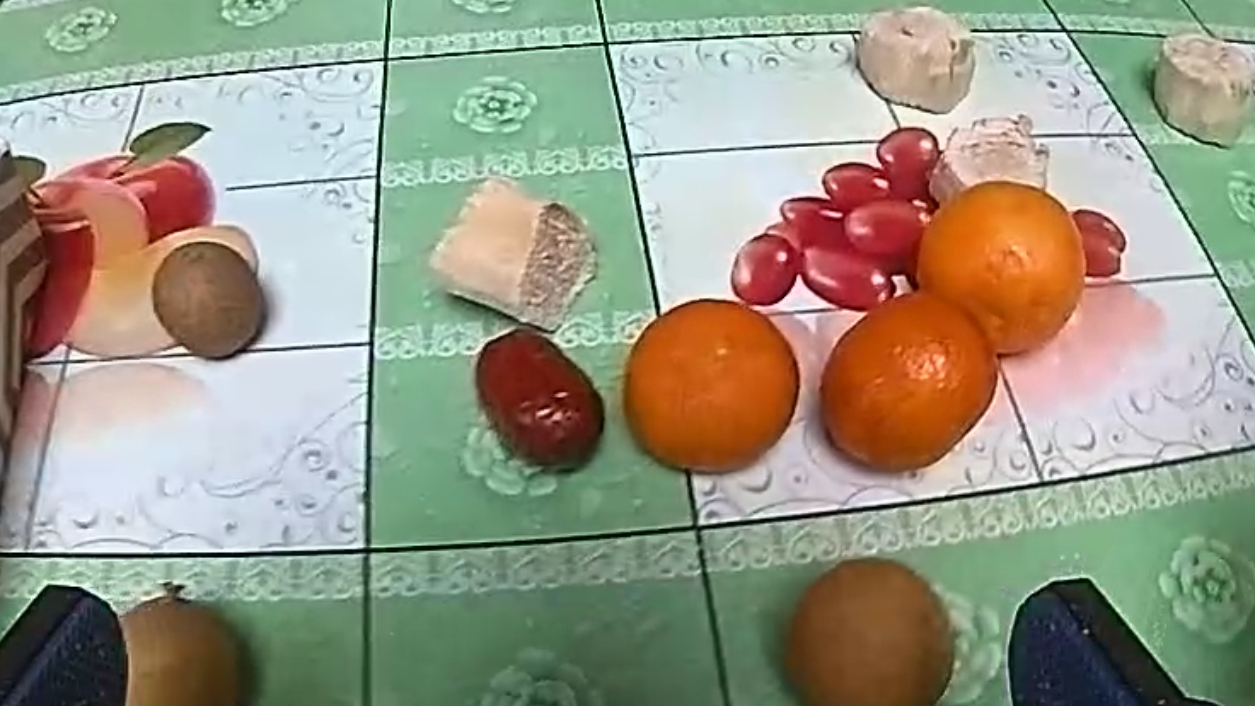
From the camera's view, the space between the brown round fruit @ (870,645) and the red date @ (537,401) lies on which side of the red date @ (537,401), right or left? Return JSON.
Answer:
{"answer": "right"}
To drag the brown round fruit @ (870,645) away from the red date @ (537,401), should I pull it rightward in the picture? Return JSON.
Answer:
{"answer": "yes"}
